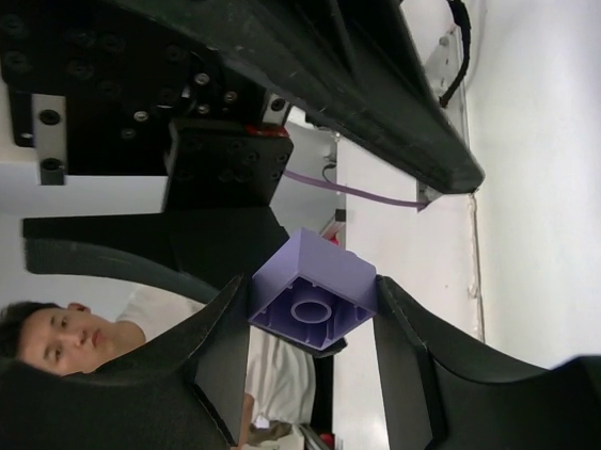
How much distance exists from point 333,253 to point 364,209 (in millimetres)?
706

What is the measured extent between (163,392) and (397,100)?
3.28 inches

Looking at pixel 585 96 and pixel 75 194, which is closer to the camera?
pixel 585 96

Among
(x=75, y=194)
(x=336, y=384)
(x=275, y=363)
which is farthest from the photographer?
(x=75, y=194)

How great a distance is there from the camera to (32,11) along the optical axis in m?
0.110

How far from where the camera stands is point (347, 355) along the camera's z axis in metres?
0.853

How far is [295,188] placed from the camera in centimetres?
177.1

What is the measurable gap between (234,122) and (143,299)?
1.131 meters

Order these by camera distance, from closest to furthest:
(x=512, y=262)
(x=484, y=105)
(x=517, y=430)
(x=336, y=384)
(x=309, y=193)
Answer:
(x=517, y=430) < (x=512, y=262) < (x=484, y=105) < (x=336, y=384) < (x=309, y=193)

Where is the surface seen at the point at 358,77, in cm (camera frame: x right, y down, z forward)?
(1.4, -3.7, 10.4)

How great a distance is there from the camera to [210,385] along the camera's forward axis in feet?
0.279

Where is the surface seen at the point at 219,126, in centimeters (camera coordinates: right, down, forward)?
(-3.1, -3.8, 16.4)

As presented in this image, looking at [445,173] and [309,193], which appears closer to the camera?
[445,173]

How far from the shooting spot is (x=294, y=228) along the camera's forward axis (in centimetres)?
206.2

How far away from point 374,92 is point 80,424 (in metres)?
0.088

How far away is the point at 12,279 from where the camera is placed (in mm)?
2069

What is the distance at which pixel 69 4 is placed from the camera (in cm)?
11.2

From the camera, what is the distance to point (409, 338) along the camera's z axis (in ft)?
0.292

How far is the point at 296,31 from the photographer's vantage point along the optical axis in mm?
102

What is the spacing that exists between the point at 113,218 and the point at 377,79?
11.2 cm

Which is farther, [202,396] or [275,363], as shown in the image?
[275,363]

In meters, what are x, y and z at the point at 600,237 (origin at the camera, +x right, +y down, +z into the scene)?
(0.203, 0.008, 0.271)

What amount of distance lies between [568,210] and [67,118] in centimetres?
32.1
